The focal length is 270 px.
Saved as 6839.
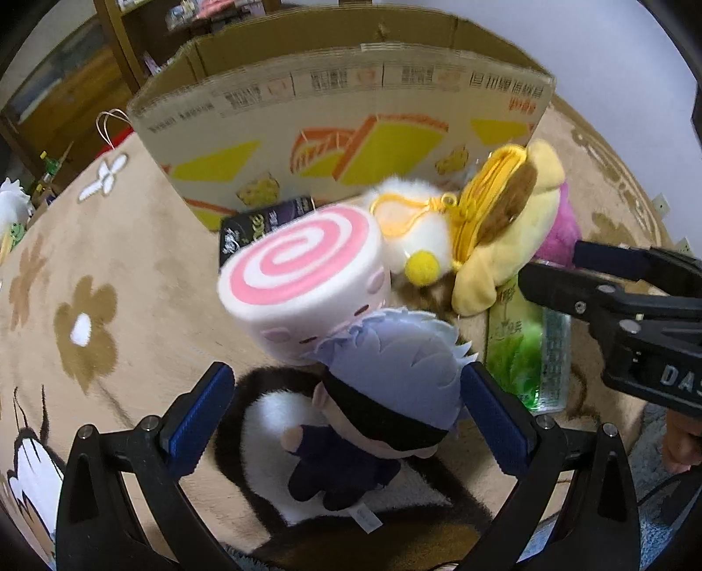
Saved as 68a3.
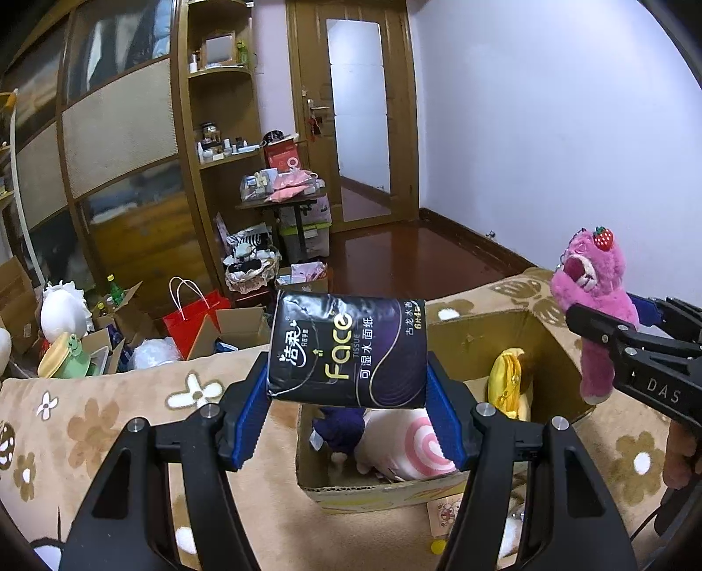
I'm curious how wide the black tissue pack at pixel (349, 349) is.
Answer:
I'd put it at 6.1 centimeters.
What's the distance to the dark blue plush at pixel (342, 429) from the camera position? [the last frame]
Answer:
Roughly 20.4 centimeters from the viewpoint.
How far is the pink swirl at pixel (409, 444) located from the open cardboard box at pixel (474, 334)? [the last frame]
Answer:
15.0 centimeters
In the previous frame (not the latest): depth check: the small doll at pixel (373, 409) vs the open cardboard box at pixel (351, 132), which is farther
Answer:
I'd go with the open cardboard box.
